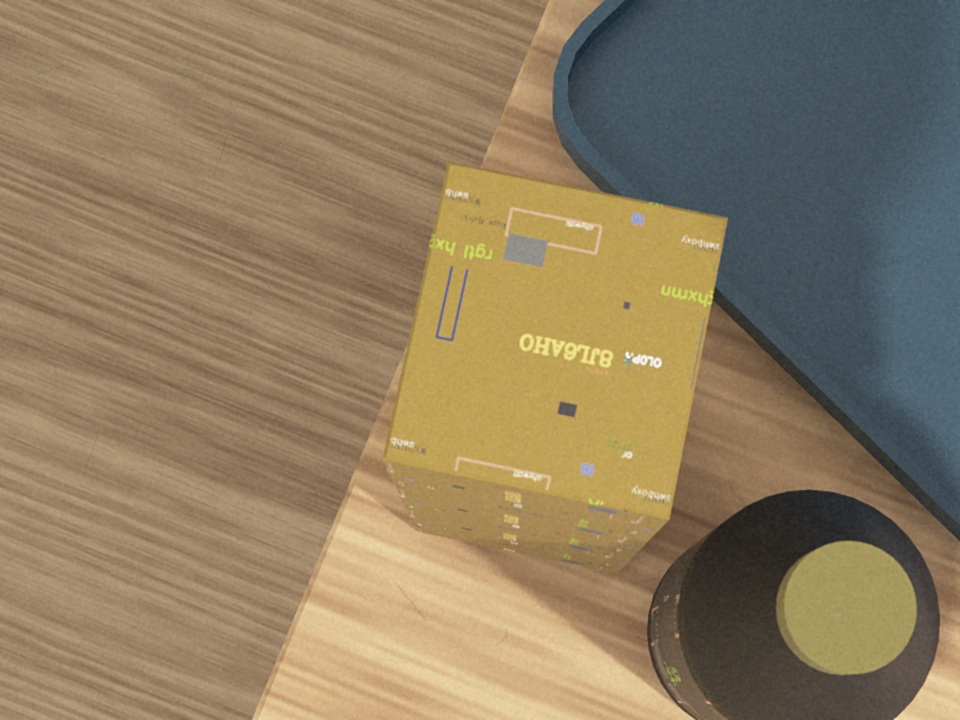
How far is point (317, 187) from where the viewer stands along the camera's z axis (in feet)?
4.59

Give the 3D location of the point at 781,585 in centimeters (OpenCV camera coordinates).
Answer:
(7.0, 5.2, 45.5)

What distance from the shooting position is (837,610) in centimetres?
44.3

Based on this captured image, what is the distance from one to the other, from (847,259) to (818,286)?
0.01 m

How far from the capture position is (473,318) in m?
0.44

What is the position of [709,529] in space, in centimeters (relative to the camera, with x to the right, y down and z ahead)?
(7.3, 5.4, 62.7)

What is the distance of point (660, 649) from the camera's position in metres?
0.58

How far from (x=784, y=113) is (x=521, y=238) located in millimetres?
230

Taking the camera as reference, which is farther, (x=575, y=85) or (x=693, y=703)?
(x=575, y=85)

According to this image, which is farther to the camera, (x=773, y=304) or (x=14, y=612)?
(x=14, y=612)

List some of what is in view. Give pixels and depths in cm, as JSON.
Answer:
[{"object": "bottle", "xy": [796, 615], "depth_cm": 44.3}]

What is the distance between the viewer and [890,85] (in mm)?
648

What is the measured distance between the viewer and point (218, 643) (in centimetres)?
134.4

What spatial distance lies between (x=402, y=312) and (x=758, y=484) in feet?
2.53

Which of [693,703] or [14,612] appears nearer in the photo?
[693,703]

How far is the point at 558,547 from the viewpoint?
1.873ft

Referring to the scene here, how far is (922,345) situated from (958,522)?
0.06 m

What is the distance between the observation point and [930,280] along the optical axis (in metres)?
0.64
